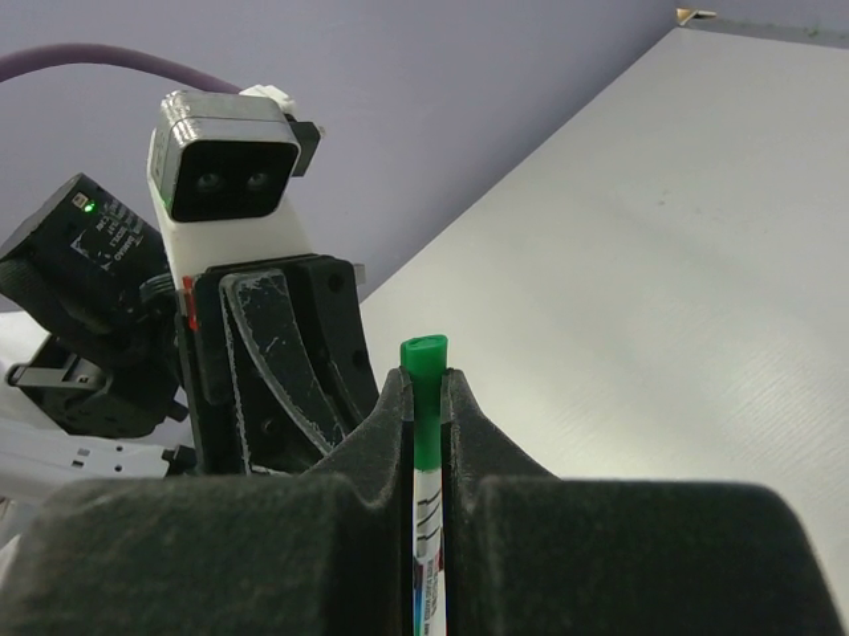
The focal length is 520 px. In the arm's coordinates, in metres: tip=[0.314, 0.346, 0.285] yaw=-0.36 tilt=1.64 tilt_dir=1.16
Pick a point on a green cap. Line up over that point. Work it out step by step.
Green cap: at (422, 354)
Going straight down, the gripper lands at: (429, 380)
Gap right in the image ≈ 0.006 m
Gap up in the image ≈ -0.001 m
Image right, in the arm's axes = (cos(yaw), sin(yaw)) = (cos(-0.36), sin(-0.36)) = (0.936, -0.352)
Image up, in the arm's axes = (-sin(yaw), cos(yaw)) = (0.352, 0.936)
Move = gap right × image right + gap up × image up = 0.006 × (0.936, -0.352) + (-0.001) × (0.352, 0.936) = (0.005, -0.003) m
Goal = tip + move = (0.314, 0.346) + (0.005, -0.003) = (0.319, 0.343) m
Distance to move = √(0.005² + (-0.003)²) = 0.006 m
Lined up to begin with (within 0.02 m)? 0.006 < 0.02, so yes
